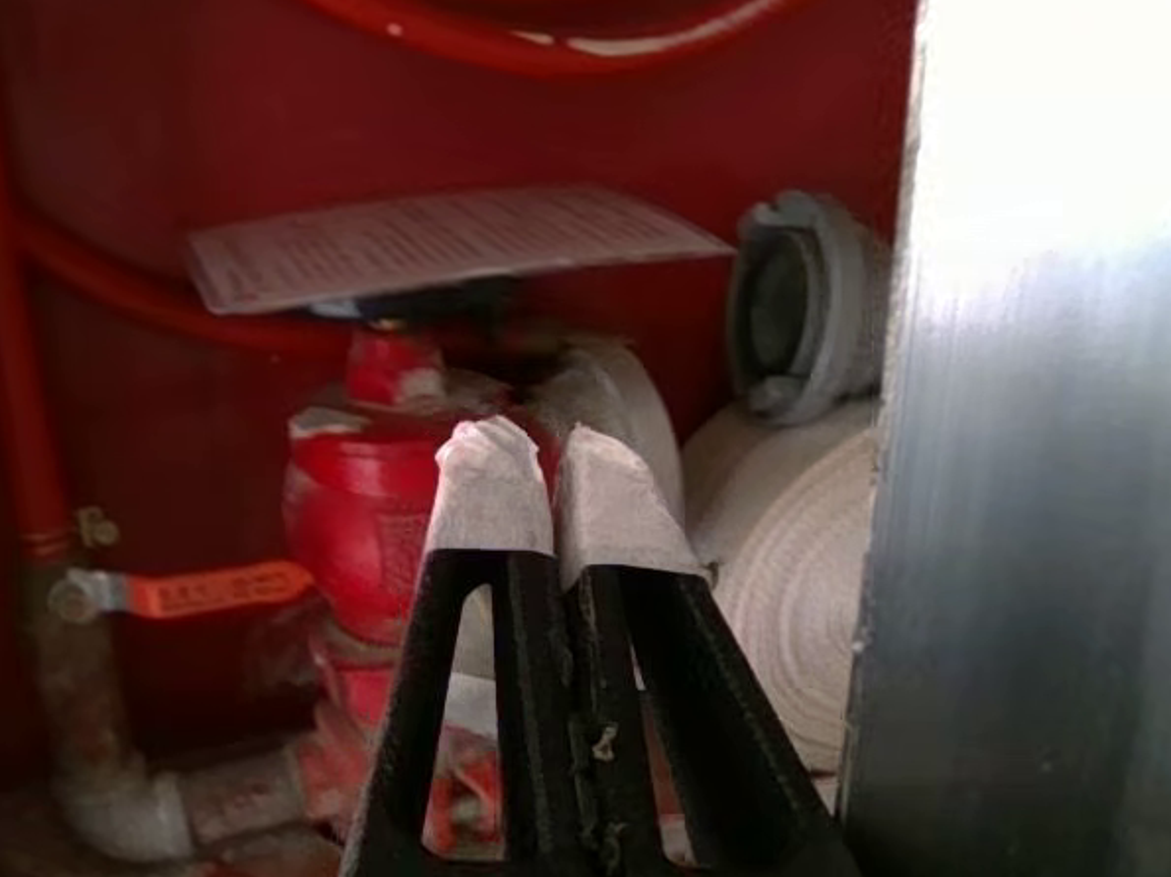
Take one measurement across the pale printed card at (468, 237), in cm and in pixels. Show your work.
Physical size ~ 20.2 cm
Opposite edges: (192, 272), (670, 213)
Size in the image = sqrt((670 - 192)**2 + (272 - 213)**2) = 482 px
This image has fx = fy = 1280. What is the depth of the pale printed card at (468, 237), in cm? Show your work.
Distance = focal length * physical size / size in the image = 1280 * 20.2 / 482 = 53.6 cm
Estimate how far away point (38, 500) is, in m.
0.520
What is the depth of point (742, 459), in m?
0.610
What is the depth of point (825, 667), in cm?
61.0
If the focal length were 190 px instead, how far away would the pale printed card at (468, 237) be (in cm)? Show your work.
Distance = focal length * physical size / size in the image = 190 * 20.2 / 482 = 8.0 cm
